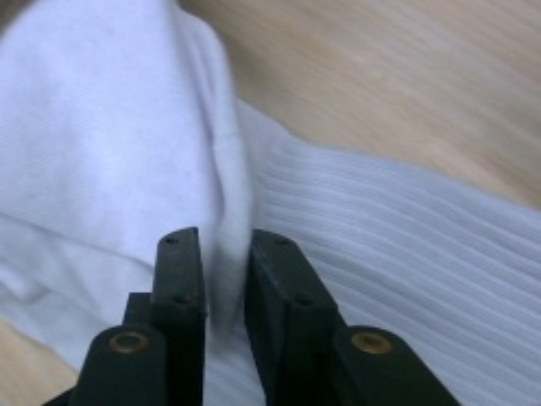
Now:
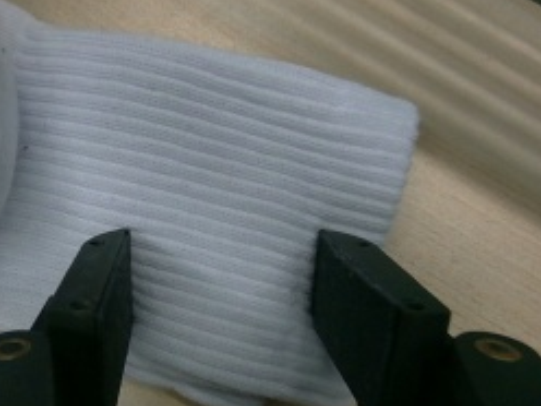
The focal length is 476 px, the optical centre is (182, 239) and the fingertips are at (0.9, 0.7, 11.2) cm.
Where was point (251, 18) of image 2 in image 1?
[513, 152]
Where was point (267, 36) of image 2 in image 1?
[528, 172]
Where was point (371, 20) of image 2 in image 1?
out of view
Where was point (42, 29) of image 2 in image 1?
[298, 145]
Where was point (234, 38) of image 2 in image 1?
[490, 170]
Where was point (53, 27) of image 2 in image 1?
[310, 144]
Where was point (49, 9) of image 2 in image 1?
[305, 124]
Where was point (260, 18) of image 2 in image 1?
[522, 152]
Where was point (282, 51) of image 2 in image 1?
out of view
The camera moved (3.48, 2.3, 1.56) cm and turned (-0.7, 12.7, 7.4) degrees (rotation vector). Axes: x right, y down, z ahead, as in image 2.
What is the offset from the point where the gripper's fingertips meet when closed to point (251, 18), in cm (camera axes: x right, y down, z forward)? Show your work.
In image 1: (513, 152)
Lens distortion: small
With the camera's turn undone = (513, 152) rotated by (0.7, -12.7, -7.4) degrees = (364, 125)
Shift in x = 364 - 251 = 113 px
Pixels from centre = 364 - 182 = 182 px
Depth = (focal length * move right - pixels from centre * move ahead) / shift = (476 * 3.48 - 182 * 1.56) / 113 = (1656.48 - 283.92) / 113 = 1372.56 / 113 = 12.1 cm
Right of the camera = (x - centre x) * depth / focal length = (251 - 182) * 12.1 / 476 = 1.8 cm
Down from the camera = (y - centre y) * depth / focal length = (18 - 239) * 12.1 / 476 = -5.6 cm
Offset = (right, down, depth) - fingertips = (1.8, -5.6, 12.1) - (0.9, 0.7, 11.2) = (0.9, -6.3, 0.9) cm
Would the fingertips close on that exact spot? no
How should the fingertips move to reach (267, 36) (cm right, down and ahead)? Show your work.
In image 1: (528, 172)
Lens distortion: small
With the camera's turn undone = (528, 172) rotated by (0.7, -12.7, -7.4) degrees = (378, 142)
Shift in x = 378 - 267 = 111 px
Pixels from centre = 378 - 182 = 196 px
Depth = (focal length * move right - pixels from centre * move ahead) / shift = (476 * 3.48 - 196 * 1.56) / 111 = (1656.48 - 305.76) / 111 = 1350.72 / 111 = 12.2 cm
Right of the camera = (x - centre x) * depth / focal length = (267 - 182) * 12.2 / 476 = 2.2 cm
Down from the camera = (y - centre y) * depth / focal length = (36 - 239) * 12.2 / 476 = -5.2 cm
Offset = (right, down, depth) - fingertips = (2.2, -5.2, 12.2) - (0.9, 0.7, 11.2) = (1.3, -5.9, 1.0) cm
Would the fingertips close on that exact spot? no
